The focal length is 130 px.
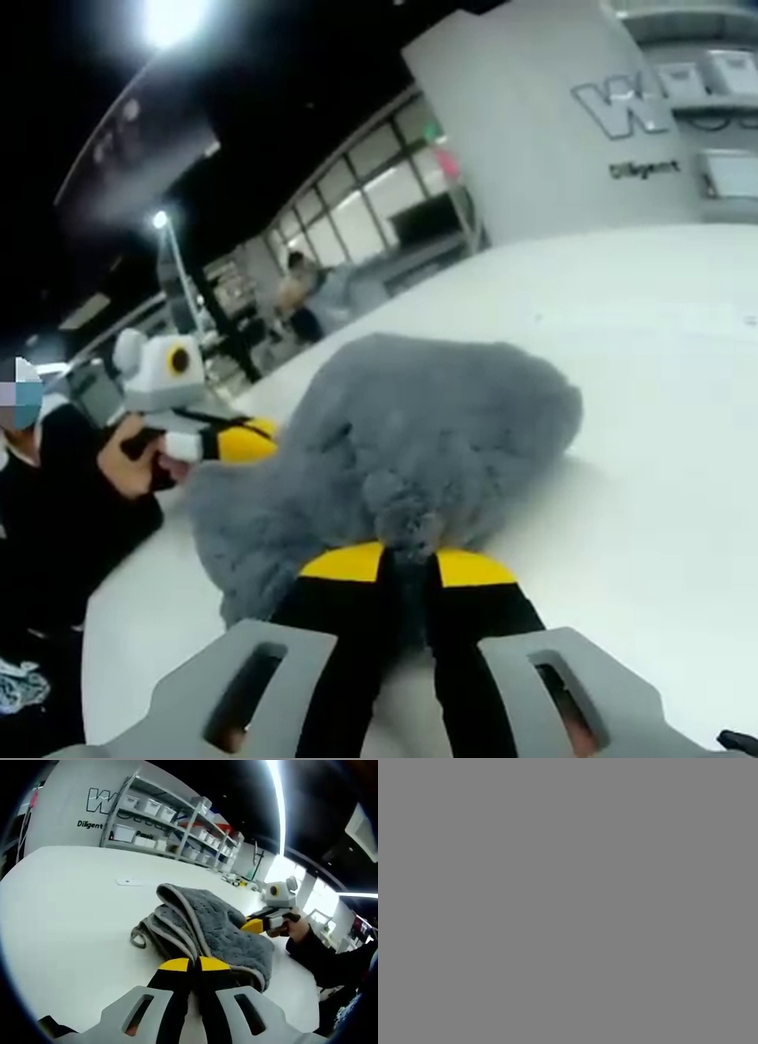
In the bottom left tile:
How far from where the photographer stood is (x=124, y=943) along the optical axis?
0.140 meters

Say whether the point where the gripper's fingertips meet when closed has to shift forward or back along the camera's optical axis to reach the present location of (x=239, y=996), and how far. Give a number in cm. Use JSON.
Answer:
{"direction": "back", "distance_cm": 6.3}

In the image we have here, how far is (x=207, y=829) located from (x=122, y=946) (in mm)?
4112

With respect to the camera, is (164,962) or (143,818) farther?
(143,818)

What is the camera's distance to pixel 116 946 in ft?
0.420

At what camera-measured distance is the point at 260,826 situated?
3243 millimetres

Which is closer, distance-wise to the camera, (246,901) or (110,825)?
(246,901)

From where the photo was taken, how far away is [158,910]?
14.2 centimetres

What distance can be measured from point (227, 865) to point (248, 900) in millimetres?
4679

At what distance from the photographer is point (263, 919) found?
21.1 centimetres

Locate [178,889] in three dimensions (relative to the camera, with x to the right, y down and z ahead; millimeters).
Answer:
(-15, -13, 144)

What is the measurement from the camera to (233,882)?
1.125 m

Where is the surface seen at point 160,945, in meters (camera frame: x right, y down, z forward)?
(-0.037, 0.052, 0.140)

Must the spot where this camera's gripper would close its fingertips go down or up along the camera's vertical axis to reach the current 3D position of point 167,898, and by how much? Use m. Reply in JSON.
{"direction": "up", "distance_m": 0.054}

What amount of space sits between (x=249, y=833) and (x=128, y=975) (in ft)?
18.593

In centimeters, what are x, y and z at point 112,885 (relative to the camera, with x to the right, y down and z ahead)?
(-19.0, -3.8, 25.6)

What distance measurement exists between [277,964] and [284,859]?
21.022ft

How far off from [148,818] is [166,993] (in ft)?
9.126

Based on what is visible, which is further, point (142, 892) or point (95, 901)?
point (142, 892)

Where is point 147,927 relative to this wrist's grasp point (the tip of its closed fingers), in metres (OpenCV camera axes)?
(-0.062, -0.012, 0.047)

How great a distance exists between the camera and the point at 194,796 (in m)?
2.213

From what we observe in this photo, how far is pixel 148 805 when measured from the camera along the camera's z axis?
1.429 metres

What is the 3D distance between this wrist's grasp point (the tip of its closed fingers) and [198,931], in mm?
22

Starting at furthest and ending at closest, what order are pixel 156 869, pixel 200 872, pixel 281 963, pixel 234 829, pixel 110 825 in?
pixel 234 829
pixel 110 825
pixel 200 872
pixel 156 869
pixel 281 963

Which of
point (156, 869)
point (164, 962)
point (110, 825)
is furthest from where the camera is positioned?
point (110, 825)

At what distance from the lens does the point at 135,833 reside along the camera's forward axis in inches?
84.40

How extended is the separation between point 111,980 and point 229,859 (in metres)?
5.363
